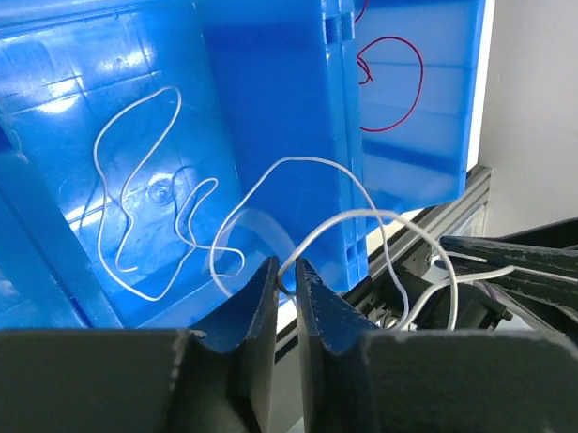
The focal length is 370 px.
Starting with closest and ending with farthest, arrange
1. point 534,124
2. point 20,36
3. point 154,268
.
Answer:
1. point 20,36
2. point 154,268
3. point 534,124

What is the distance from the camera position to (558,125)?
0.558 metres

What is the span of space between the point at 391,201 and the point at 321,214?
17.0cm

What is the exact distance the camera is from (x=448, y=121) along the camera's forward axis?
0.308m

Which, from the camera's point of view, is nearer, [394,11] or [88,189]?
[88,189]

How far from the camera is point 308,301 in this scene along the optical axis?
10.3 centimetres

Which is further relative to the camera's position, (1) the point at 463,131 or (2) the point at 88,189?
(1) the point at 463,131

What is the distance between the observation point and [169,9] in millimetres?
225

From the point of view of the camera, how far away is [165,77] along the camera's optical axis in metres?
0.238

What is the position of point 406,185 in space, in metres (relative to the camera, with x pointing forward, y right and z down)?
(0.372, 0.119, -0.032)

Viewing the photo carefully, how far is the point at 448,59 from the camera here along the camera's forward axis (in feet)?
0.936

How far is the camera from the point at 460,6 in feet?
0.863

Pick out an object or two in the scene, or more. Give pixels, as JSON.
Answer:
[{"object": "white cable", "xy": [302, 158]}]

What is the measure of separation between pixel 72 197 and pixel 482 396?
0.244m

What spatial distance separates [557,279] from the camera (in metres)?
0.127

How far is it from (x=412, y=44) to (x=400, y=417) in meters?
0.321

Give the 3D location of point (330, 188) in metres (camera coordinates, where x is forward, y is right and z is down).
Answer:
(0.225, 0.025, -0.017)

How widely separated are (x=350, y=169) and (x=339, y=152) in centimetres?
1.7
